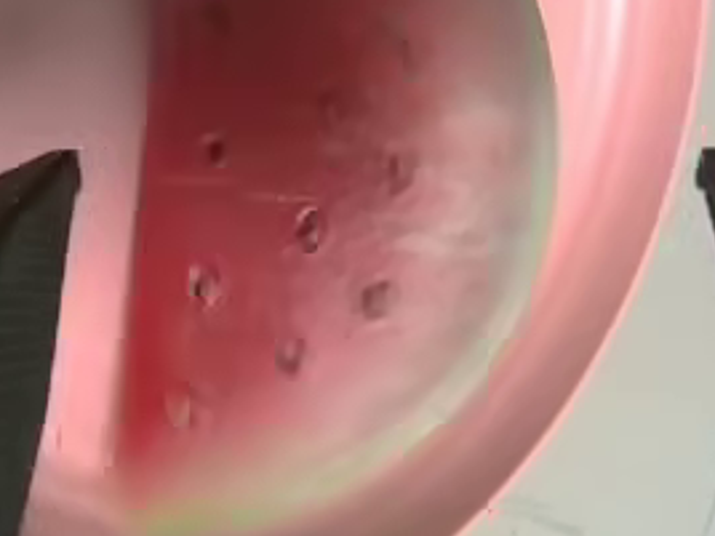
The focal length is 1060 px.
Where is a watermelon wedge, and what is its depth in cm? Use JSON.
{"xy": [350, 158], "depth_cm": 16.5}
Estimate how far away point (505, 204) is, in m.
0.178
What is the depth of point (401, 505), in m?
0.215
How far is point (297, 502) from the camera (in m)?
0.192
